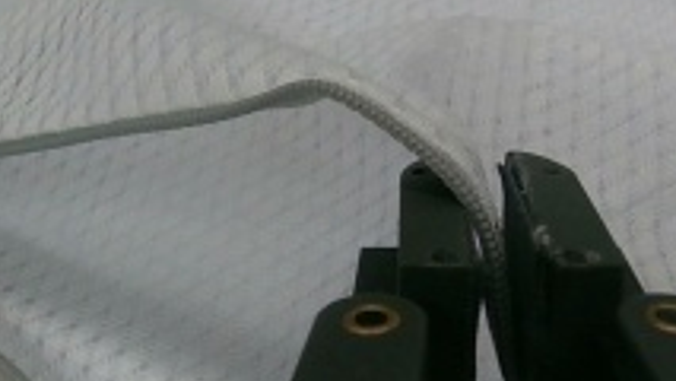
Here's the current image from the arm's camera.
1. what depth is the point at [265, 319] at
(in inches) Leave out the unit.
5.9
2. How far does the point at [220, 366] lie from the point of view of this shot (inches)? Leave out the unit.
5.8
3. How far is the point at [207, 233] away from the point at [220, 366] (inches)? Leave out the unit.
1.3
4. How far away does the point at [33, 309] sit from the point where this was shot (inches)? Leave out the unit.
6.4
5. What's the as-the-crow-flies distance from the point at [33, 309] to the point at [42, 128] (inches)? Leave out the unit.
2.2
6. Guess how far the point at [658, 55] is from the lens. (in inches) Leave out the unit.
6.9
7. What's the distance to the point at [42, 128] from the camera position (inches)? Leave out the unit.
7.7
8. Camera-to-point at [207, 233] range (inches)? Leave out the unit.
6.6
